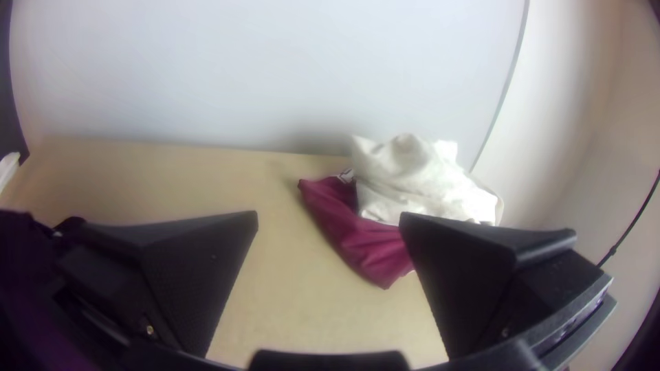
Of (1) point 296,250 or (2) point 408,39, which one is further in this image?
(2) point 408,39

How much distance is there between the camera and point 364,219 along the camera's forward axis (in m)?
0.309

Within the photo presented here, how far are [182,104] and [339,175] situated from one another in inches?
17.42

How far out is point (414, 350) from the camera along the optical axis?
0.186 m

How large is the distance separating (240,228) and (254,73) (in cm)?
48.3

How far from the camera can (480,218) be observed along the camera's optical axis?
262mm

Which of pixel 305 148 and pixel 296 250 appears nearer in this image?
pixel 296 250

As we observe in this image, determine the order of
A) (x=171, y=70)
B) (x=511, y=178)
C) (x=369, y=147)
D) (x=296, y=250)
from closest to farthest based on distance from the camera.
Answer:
(x=296, y=250)
(x=369, y=147)
(x=171, y=70)
(x=511, y=178)

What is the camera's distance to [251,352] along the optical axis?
169 mm

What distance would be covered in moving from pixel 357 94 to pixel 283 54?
7.79 inches

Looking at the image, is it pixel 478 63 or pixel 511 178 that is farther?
pixel 511 178

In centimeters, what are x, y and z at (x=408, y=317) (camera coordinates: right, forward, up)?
(9.2, 22.3, -19.1)

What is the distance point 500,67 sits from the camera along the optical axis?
51.2 centimetres

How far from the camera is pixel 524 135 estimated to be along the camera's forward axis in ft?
2.087

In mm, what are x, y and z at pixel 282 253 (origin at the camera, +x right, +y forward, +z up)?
(-63, 285, -124)

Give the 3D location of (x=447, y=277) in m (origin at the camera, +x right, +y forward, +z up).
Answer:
(0.040, 0.065, -0.040)

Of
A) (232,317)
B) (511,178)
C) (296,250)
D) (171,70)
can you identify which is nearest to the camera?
(232,317)

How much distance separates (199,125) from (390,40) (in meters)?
0.521

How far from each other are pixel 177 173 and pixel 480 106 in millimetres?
774

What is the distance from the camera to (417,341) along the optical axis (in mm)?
196

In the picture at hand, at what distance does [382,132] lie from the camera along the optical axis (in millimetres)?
613

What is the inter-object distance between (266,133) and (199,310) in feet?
1.823

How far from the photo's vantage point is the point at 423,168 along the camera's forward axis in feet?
0.975
